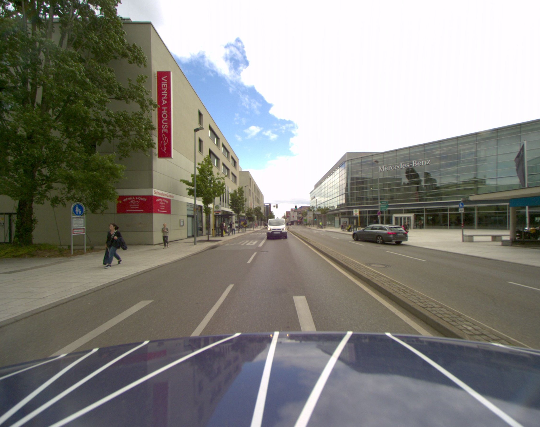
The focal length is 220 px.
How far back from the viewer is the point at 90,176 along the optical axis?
1009 cm

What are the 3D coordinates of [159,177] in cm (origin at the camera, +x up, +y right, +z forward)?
(252, -806, 1578)

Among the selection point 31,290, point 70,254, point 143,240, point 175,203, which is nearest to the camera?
point 31,290

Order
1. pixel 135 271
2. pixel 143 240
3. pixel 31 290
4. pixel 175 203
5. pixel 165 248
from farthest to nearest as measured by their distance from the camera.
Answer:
pixel 175 203 > pixel 143 240 > pixel 165 248 > pixel 135 271 > pixel 31 290

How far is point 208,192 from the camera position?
1735cm

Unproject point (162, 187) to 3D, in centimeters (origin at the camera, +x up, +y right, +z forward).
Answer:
(190, -806, 1613)

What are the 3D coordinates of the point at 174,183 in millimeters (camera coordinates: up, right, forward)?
(2418, -7945, 17833)

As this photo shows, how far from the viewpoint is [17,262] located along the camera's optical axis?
976 cm

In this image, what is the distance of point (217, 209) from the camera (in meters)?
22.5

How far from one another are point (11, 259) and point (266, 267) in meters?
11.9

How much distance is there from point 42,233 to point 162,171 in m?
8.68

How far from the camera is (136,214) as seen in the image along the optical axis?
14.8 metres

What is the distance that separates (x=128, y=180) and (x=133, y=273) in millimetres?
9832

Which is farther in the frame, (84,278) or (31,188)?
(31,188)

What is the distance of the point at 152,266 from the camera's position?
8.93m

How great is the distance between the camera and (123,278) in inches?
271

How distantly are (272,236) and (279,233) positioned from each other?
3.87 feet

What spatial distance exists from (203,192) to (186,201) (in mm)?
3395

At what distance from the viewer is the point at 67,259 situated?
10.2 meters

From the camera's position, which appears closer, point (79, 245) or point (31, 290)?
point (31, 290)

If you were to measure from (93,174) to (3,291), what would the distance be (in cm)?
661

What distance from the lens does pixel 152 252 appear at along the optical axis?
12.6 meters

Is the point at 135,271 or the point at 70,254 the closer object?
the point at 135,271
